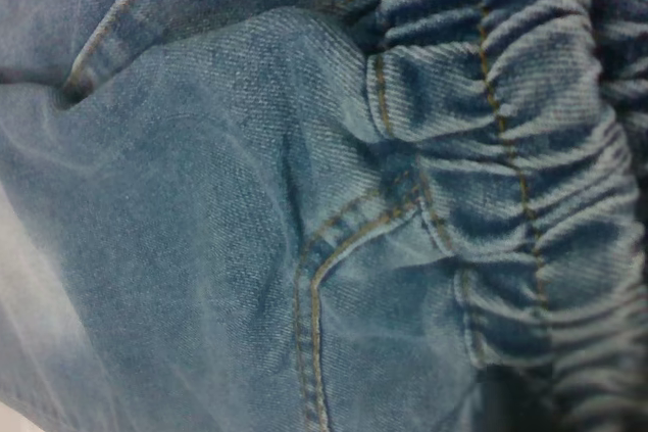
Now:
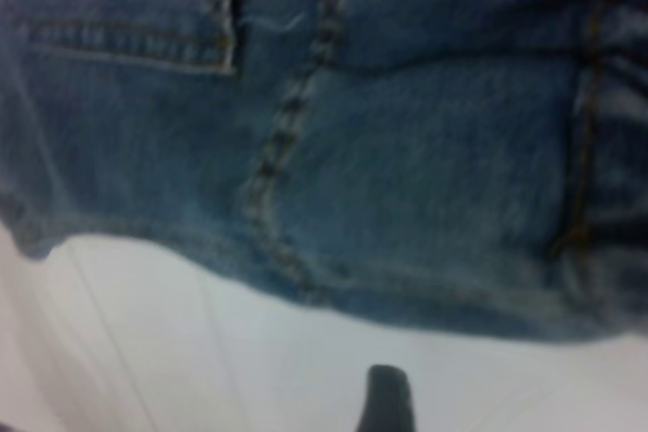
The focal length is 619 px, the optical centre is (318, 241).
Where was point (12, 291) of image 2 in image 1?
out of view
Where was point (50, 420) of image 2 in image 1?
out of view
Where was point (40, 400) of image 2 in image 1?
out of view
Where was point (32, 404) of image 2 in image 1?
out of view
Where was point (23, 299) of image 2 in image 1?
out of view
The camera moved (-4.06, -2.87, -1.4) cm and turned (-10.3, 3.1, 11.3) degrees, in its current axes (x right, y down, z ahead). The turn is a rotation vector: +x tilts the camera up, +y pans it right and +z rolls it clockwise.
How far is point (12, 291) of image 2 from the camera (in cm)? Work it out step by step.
Same point in image 1: out of view, so can't triangulate
Depth: about 38.8 cm
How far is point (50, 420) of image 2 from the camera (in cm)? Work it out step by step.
Same point in image 1: out of view, so can't triangulate
Depth: about 49.5 cm
